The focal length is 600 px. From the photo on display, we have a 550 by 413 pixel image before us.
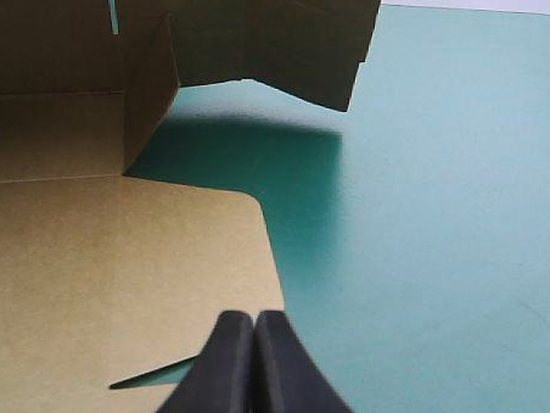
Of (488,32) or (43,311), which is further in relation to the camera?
(488,32)

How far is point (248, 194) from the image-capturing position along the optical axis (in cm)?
41.3

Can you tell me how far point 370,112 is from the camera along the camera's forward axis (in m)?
0.52

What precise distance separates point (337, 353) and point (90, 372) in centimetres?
12.8

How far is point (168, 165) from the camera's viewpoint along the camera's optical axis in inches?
17.10

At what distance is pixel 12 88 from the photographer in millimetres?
401

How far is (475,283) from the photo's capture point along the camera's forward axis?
1.243 feet

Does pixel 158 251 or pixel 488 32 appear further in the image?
pixel 488 32

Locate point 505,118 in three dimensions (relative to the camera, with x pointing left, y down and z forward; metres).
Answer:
(-0.199, -0.076, 0.534)

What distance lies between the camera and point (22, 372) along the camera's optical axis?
0.933 feet

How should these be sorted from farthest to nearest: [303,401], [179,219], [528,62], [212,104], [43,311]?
[528,62]
[212,104]
[179,219]
[43,311]
[303,401]

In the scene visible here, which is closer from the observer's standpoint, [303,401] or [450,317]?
[303,401]

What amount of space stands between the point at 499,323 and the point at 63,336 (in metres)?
0.24

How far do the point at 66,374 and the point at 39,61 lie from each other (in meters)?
0.21

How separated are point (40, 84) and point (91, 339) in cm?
19.3

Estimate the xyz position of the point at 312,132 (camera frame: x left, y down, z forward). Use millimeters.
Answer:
(-30, -60, 488)

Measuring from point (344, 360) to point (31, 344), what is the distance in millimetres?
161

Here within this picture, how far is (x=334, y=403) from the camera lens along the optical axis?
0.09 meters

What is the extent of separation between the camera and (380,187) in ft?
1.46

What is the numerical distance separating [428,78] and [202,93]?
219 mm

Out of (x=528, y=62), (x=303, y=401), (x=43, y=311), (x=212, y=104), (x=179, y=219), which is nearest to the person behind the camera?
(x=303, y=401)

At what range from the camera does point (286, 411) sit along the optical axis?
0.08m

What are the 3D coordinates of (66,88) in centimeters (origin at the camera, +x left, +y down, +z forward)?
(14.5, -8.2, 41.2)
